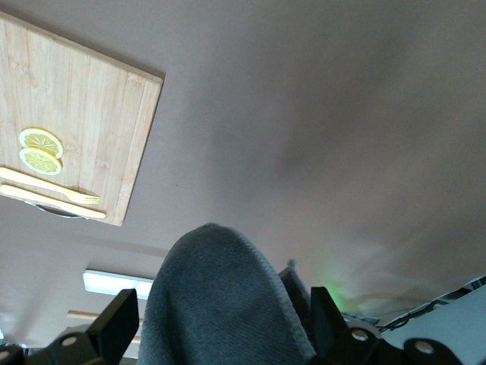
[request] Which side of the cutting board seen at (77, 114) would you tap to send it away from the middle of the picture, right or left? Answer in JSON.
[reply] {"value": "right"}
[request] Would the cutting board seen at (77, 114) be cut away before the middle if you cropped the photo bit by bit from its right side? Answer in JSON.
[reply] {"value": "no"}
